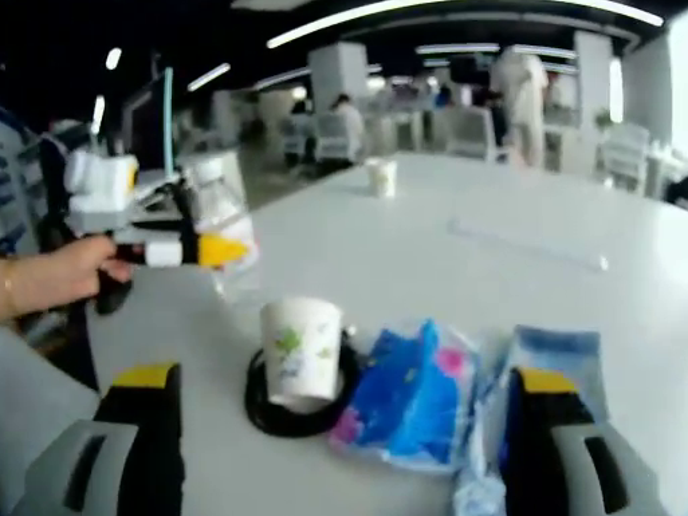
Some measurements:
- Estimate the camera's range to the blue tissue pack seen at (416, 392). Answer in mm.
- 194mm.
- Estimate the camera's range to pixel (322, 160). Answer in mm.
- 3085mm.
- Estimate the camera's range to the pale blue wipes pack seen at (484, 464). Answer in mm.
- 152mm.
- Estimate the camera's range to the flat sheet seen at (529, 245). Answer in mm.
- 406mm.
- Estimate the camera's range to the paper cup seen at (301, 350). Answer in mm.
- 211mm.
- Estimate the camera's range to pixel (205, 113). Answer in mm.
- 4060mm.
- Work out how far the flat sheet seen at (529, 245) is from pixel (322, 160). Answer in mm.
- 2943mm.
